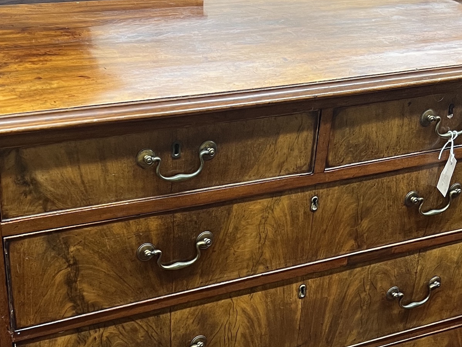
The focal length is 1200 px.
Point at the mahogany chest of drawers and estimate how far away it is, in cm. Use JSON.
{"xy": [223, 241], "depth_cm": 191.8}
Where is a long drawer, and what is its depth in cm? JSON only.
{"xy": [256, 234], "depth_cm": 193.9}
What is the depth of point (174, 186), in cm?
182.2
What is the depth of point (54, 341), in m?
1.861
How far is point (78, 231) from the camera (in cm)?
178.2
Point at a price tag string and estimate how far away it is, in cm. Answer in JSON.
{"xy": [448, 165], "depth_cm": 201.8}
